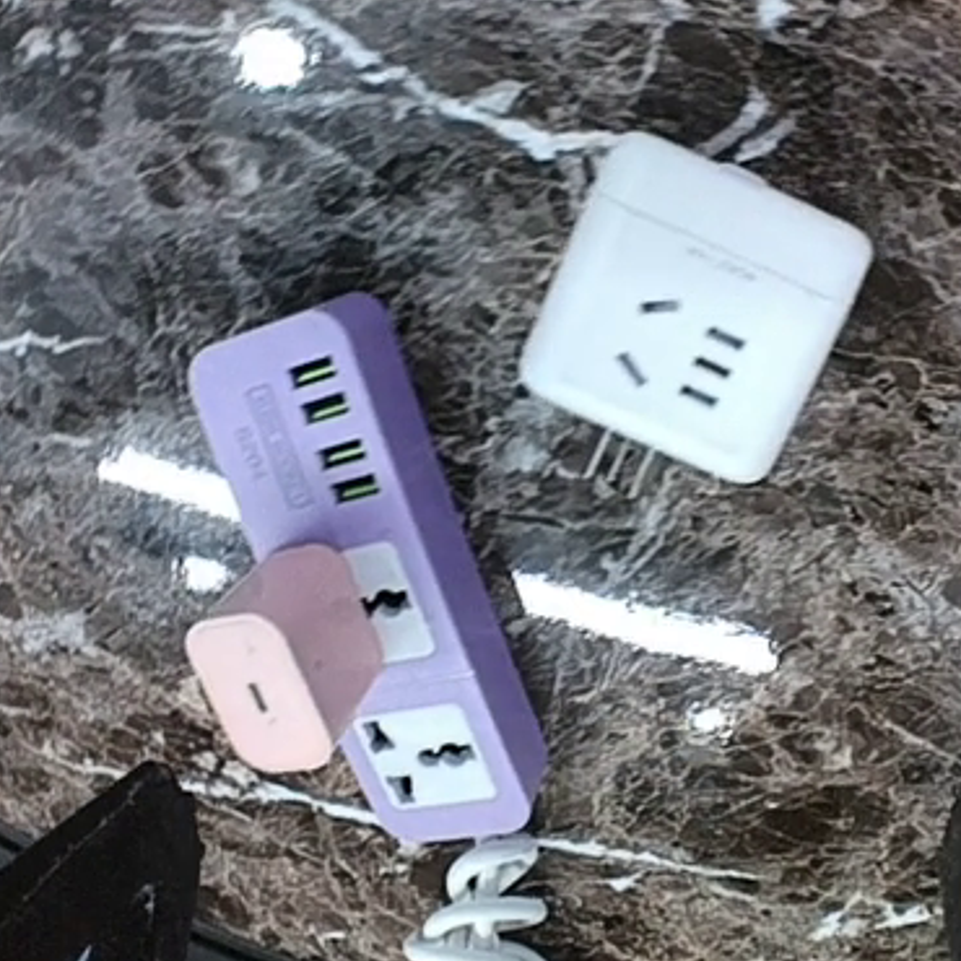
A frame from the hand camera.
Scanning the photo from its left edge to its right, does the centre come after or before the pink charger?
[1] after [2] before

[1] after

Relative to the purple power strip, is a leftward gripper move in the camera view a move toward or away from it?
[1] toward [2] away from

[1] toward

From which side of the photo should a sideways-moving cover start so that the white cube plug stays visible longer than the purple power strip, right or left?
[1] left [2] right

[1] left

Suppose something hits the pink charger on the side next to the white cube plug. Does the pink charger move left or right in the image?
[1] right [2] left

[2] left

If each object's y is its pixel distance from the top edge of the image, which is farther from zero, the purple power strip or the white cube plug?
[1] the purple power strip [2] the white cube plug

[1] the purple power strip

